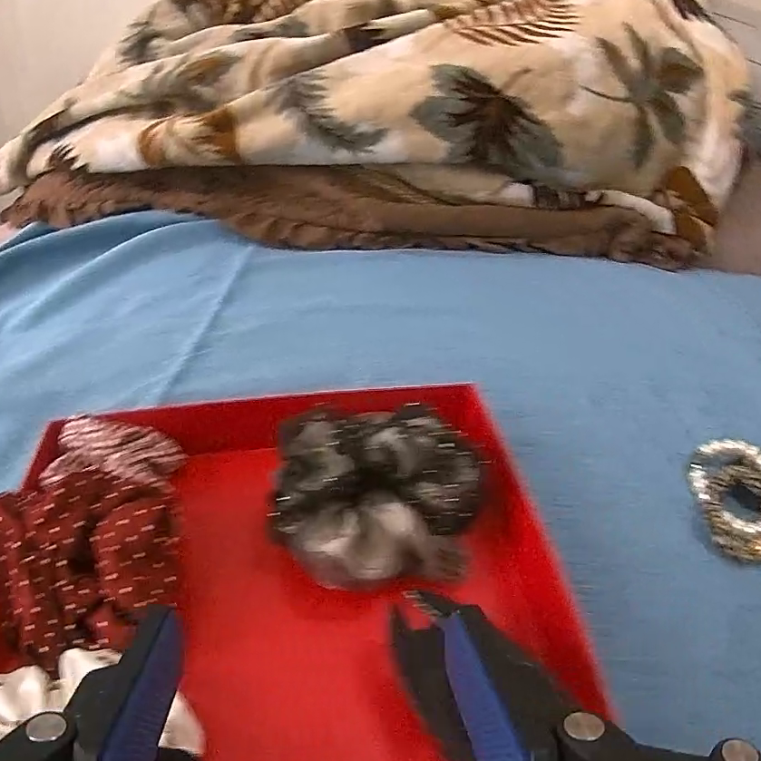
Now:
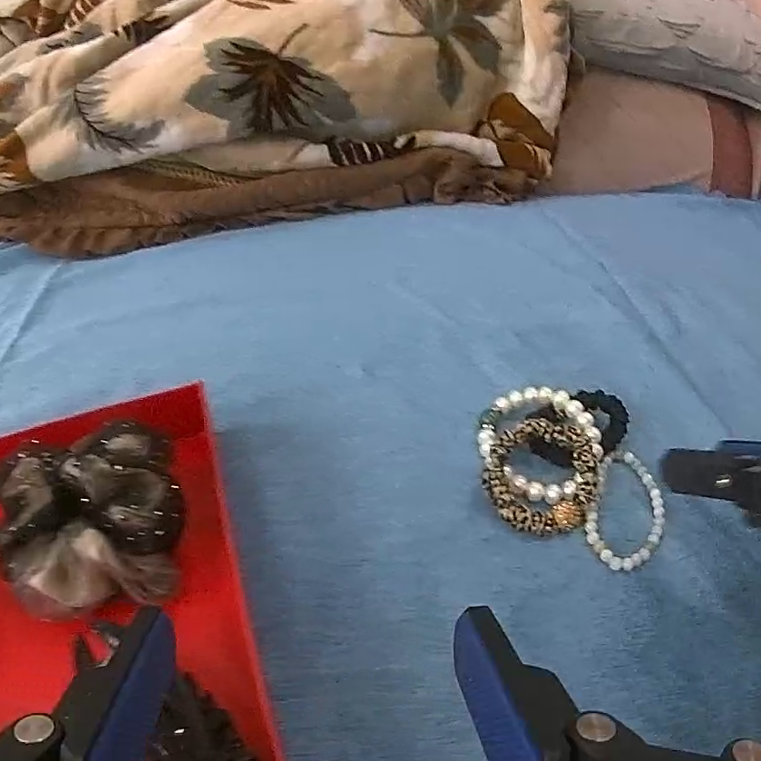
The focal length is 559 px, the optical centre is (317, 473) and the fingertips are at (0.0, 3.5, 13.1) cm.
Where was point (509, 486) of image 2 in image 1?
[722, 519]
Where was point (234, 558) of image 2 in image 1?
[542, 547]
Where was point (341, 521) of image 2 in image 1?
[591, 531]
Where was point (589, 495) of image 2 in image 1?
out of view
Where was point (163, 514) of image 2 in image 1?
[475, 497]
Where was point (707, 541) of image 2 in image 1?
out of view
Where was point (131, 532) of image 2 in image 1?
[437, 511]
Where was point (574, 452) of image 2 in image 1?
out of view
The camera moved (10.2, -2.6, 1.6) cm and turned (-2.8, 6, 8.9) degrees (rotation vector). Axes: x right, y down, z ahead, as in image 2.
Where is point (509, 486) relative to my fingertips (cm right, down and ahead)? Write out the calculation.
Match in image 1: (722, 519)
Lens distortion: too large to triangulate
Depth by eye ~ 24.7 cm
Right of the camera ~ 8.9 cm
Down from the camera ~ 0.6 cm
Offset = (right, down, depth) - fingertips = (8.9, 0.6, 24.7) - (0.0, 3.5, 13.1) = (8.9, -2.9, 11.6) cm
Would the fingertips close on that exact spot? no
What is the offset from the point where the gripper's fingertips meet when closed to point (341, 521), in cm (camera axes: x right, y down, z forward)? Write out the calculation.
Match in image 1: (591, 531)
Lens distortion: too large to triangulate
Depth by eye ~ 25.2 cm
Right of the camera = (x - centre x) * depth / focal length = (341 - 317) * 25.2 / 559 = 1.1 cm
Down from the camera = (y - centre y) * depth / focal length = (521 - 473) * 25.2 / 559 = 2.2 cm
Offset = (right, down, depth) - fingertips = (1.1, 2.2, 25.2) - (0.0, 3.5, 13.1) = (1.1, -1.3, 12.1) cm
Would the fingertips close on that exact spot? no
